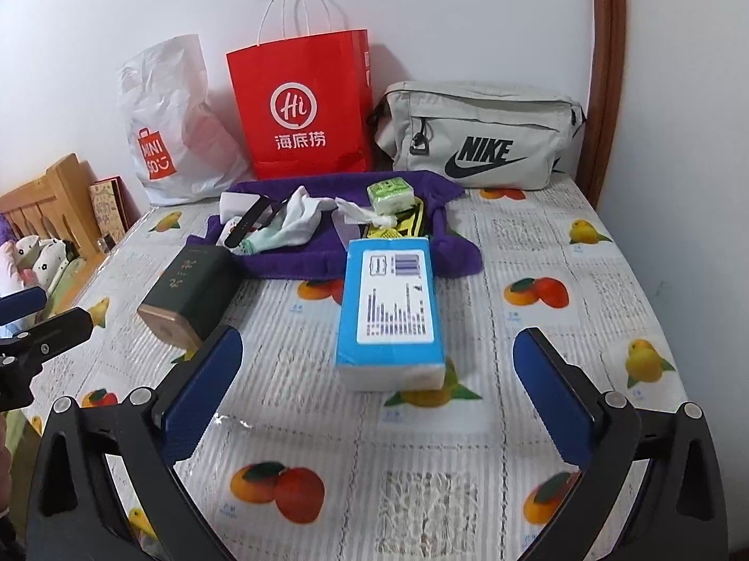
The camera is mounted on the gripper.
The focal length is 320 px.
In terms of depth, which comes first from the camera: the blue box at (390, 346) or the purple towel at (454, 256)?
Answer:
The blue box is nearer.
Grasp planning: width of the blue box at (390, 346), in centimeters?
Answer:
Somewhere near 9 centimeters.
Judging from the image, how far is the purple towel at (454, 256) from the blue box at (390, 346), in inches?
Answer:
Around 6 inches.
